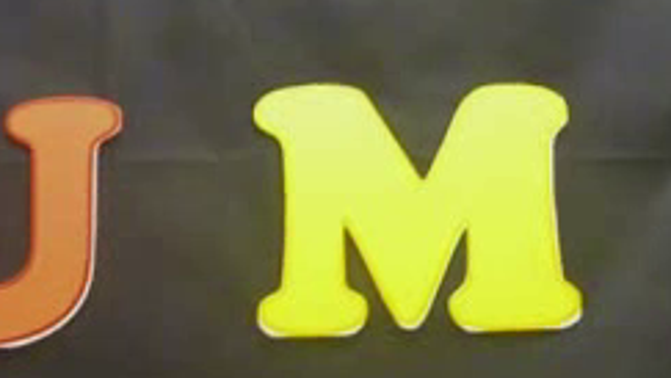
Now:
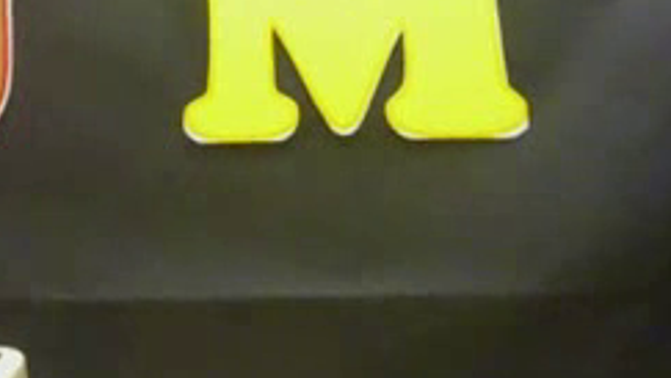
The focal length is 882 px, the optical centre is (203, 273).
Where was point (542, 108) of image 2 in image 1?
[594, 299]
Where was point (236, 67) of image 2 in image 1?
[309, 263]
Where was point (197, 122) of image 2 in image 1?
[271, 317]
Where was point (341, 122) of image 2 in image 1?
[406, 317]
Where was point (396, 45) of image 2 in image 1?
[459, 241]
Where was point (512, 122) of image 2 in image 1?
[566, 313]
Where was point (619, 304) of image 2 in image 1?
out of view
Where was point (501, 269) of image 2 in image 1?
out of view
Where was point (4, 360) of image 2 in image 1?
out of view
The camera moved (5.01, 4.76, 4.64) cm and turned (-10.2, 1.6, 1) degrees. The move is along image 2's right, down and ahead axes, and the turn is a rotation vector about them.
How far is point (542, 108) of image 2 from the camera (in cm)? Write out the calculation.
Match in image 1: (594, 299)
Lens distortion: too large to triangulate
Depth: about 78.9 cm
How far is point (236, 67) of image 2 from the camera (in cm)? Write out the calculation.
Match in image 1: (309, 263)
Lens distortion: too large to triangulate
Depth: about 80.1 cm
